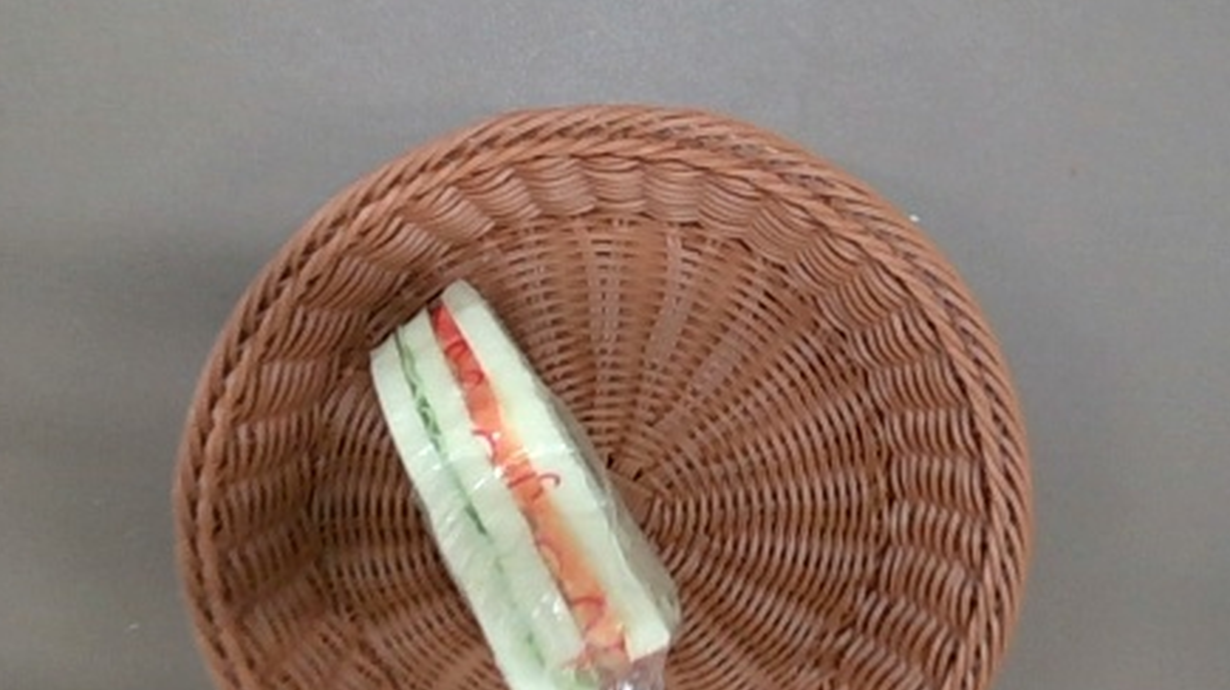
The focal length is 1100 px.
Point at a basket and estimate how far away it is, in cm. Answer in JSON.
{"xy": [784, 380], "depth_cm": 40.6}
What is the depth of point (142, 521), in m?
0.427
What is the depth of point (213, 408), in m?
0.364
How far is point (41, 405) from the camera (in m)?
0.416
